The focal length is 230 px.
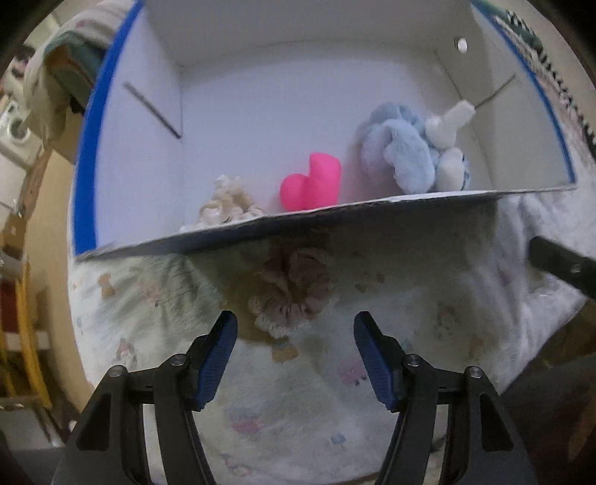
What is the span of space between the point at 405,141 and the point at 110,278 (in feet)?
0.859

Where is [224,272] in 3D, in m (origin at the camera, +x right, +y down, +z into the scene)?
(-0.053, 0.014, 0.166)

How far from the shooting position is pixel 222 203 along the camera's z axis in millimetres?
149

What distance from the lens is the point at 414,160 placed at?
0.373ft

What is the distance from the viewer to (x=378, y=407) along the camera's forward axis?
0.135 meters

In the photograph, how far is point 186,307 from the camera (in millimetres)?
157

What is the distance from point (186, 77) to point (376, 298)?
0.955ft

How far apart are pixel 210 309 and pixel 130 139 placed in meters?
0.129

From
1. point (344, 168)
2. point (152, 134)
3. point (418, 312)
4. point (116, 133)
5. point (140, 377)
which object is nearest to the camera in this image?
point (140, 377)

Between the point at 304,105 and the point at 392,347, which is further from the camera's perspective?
the point at 304,105

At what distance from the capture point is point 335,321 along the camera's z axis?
0.156m

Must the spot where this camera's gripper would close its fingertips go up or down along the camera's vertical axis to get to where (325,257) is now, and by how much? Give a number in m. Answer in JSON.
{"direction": "up", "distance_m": 0.033}

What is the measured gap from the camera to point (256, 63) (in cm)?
17.7

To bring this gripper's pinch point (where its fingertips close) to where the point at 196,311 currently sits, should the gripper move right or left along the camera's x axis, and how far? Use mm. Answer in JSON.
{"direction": "left", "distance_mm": 74}

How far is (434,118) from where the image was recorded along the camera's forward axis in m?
0.133

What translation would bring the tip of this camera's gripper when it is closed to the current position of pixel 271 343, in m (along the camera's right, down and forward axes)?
(-0.017, 0.028, 0.023)

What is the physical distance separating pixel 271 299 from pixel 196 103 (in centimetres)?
20.1

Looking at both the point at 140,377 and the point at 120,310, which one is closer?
the point at 140,377

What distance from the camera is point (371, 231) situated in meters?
0.171

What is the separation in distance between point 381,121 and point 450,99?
0.449 feet

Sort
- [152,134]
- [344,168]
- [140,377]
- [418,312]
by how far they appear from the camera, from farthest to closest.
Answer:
[344,168] → [418,312] → [152,134] → [140,377]

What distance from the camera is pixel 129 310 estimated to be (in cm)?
16.0

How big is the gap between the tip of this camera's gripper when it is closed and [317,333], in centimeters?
3.6

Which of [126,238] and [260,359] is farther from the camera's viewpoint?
[260,359]

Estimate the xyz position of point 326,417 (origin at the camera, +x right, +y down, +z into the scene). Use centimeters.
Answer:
(2.3, 11.8, 13.5)

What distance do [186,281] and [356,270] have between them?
5.10 inches

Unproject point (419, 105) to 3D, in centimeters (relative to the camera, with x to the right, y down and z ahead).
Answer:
(13.0, -15.5, 17.7)
